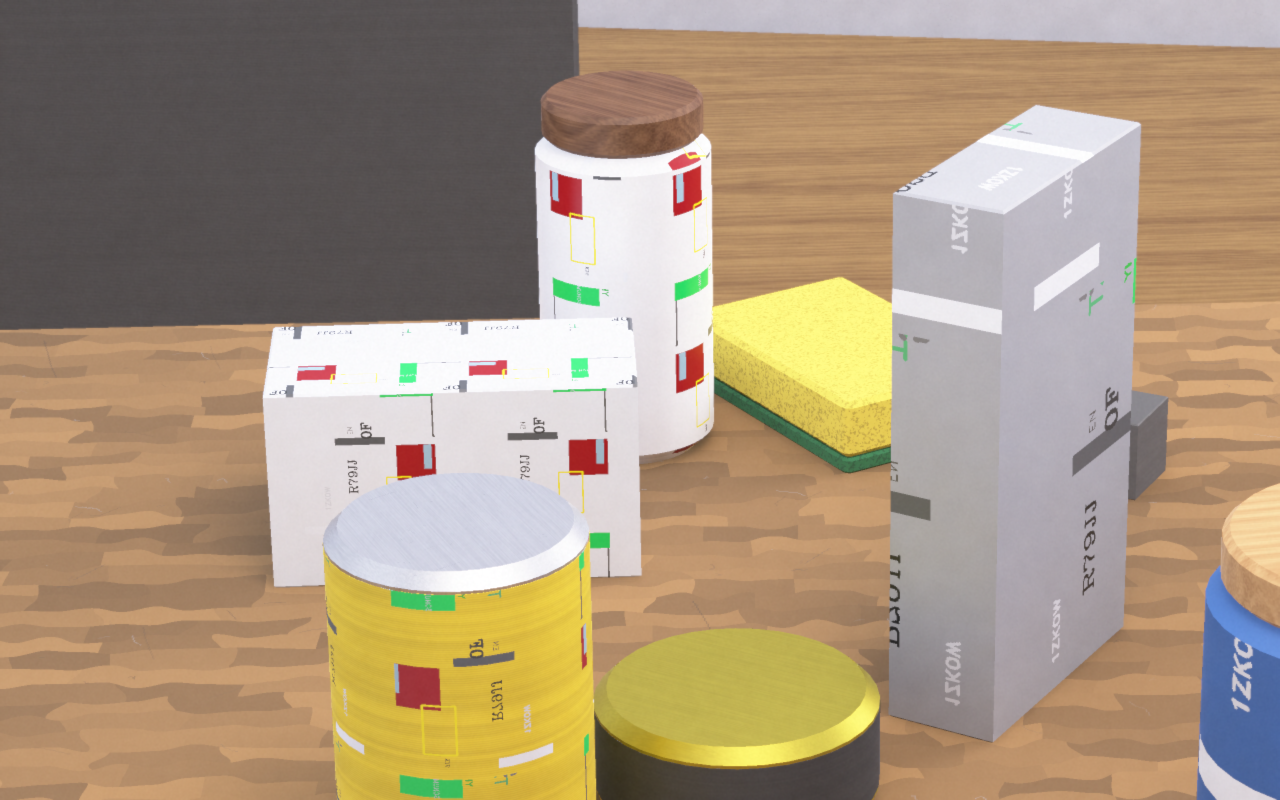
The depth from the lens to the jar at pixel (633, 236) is 131.7 centimetres.
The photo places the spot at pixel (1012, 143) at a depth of 114.4 centimetres.
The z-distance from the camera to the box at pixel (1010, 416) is 112.0 centimetres.
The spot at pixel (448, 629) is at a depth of 102.1 centimetres.
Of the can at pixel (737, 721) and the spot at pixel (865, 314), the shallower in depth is the can at pixel (737, 721).
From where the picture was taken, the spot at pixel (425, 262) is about 267.7 centimetres away.
